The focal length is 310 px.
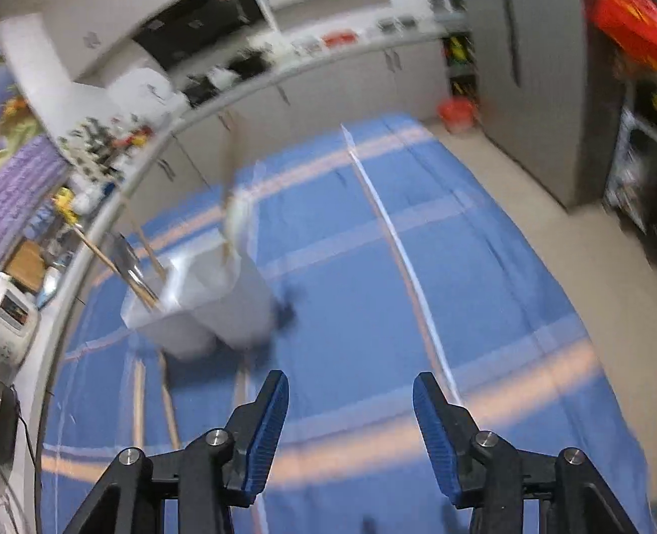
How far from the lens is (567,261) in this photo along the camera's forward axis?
1.038 metres

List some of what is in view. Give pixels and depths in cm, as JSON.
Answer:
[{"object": "holder", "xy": [204, 297], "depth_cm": 25.7}, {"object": "metal spoon", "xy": [126, 257], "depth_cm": 31.3}]

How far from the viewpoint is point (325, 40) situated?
1946 millimetres

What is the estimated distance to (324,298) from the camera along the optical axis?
1.069ft

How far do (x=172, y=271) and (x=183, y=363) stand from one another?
116 millimetres

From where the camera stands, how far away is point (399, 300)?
0.291 metres

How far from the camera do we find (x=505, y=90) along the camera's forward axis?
4.237 ft

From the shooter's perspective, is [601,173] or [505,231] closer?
[505,231]

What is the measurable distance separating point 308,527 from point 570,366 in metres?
0.253

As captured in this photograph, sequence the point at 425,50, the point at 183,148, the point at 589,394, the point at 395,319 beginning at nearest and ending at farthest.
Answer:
the point at 589,394, the point at 395,319, the point at 425,50, the point at 183,148

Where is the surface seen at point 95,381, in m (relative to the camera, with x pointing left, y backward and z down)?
(0.394, -0.378, 0.175)

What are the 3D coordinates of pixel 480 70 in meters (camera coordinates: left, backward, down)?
(-0.874, -1.419, -1.220)

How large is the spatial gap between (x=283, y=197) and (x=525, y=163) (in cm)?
157.8

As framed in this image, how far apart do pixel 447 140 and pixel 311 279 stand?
1.963m

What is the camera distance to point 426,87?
6.230 ft

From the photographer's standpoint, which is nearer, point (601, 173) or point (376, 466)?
point (376, 466)

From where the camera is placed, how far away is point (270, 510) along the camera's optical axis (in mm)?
198

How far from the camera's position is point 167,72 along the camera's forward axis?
6.179 feet
